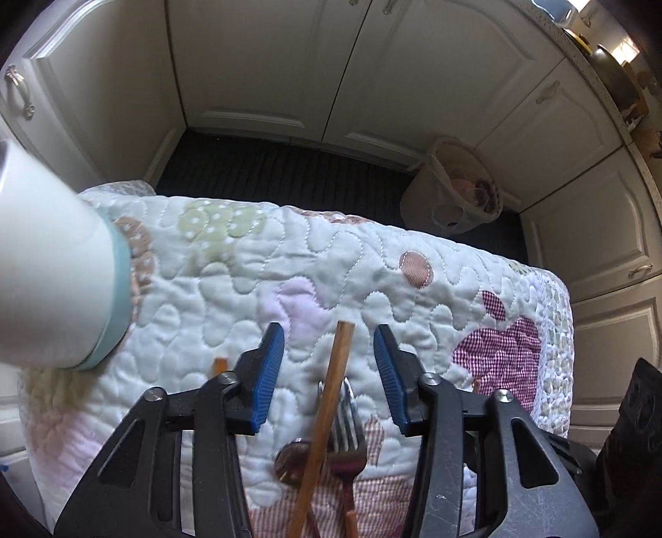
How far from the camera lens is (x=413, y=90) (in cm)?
50.4

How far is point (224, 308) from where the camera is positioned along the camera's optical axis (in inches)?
5.29

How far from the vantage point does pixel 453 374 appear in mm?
155

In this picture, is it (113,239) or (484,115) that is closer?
(113,239)

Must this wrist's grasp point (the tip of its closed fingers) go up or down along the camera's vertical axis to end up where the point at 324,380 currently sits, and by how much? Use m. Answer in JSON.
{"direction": "down", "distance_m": 0.028}

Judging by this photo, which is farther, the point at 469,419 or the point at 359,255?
the point at 359,255

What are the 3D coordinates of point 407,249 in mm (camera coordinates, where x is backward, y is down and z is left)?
(-168, -15, -55)

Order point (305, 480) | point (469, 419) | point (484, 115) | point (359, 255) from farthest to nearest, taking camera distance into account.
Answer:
point (484, 115) > point (359, 255) > point (305, 480) > point (469, 419)

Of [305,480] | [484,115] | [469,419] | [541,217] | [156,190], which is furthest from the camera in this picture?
[541,217]

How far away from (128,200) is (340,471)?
0.224 m

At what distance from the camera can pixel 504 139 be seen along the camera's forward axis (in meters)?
0.571

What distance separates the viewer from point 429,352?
0.509 ft

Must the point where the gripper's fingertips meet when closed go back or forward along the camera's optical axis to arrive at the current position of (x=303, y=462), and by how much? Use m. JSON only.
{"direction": "back", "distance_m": 0.021}

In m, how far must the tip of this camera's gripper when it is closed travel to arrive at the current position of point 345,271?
0.042

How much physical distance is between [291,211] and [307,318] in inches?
2.78

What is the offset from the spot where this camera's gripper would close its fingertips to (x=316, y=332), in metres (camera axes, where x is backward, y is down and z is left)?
(-0.012, 0.000, 0.006)

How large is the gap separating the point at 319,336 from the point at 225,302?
5.7cm

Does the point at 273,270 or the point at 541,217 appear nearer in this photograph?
the point at 273,270

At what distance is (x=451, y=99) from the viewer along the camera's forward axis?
0.497 metres

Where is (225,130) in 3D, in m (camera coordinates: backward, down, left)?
(-0.696, -0.458, 0.333)

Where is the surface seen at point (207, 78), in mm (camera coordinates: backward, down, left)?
(-486, -521, 323)

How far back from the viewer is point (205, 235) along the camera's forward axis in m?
0.141

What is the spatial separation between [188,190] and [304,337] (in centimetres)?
69.6

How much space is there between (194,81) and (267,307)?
728 mm

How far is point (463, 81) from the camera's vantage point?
434mm

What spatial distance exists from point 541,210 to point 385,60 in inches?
34.91

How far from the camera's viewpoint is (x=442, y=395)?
70 mm
